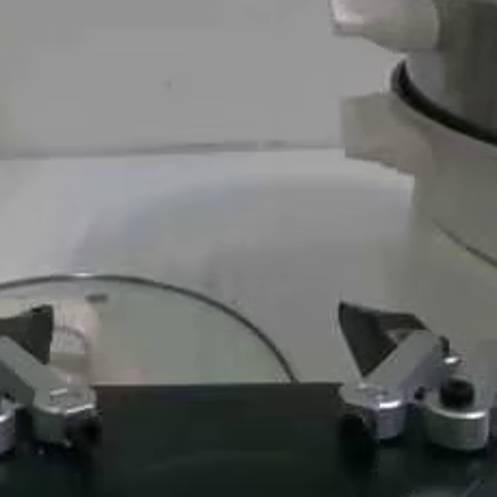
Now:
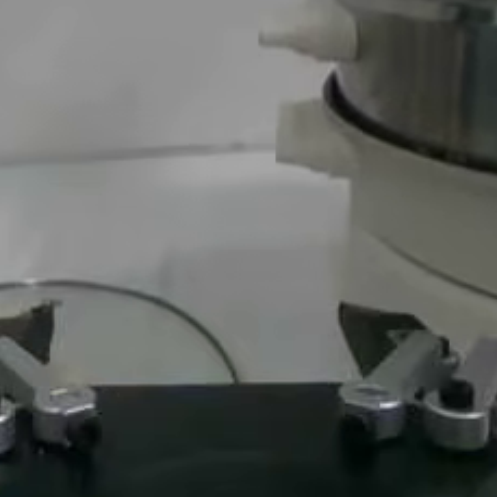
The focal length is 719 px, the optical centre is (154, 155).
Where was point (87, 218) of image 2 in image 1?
[126, 211]
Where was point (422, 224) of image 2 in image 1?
out of view
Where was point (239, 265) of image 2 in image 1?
[286, 263]
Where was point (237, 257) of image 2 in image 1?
[283, 254]
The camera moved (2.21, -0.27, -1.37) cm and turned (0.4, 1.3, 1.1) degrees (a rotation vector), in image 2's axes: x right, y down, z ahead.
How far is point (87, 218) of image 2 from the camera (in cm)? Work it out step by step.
Same point in image 1: (126, 211)
Lens distortion: small
With the camera's turn undone = (126, 211) rotated by (-0.4, -1.3, -1.1) degrees = (111, 217)
Disparity in x = 111 - 87 = 24 px
Pixels from centre = 111 - 154 = -43 px
Depth = (focal length * move right - pixels from centre * move ahead) / disparity = (719 * 2.21 - (-43) * (-1.37)) / 24 = (1588.99 - 58.91) / 24 = 1530.08 / 24 = 63.8 cm
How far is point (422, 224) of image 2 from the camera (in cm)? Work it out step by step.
Same point in image 1: out of view, so can't triangulate
Depth ~ 31.7 cm
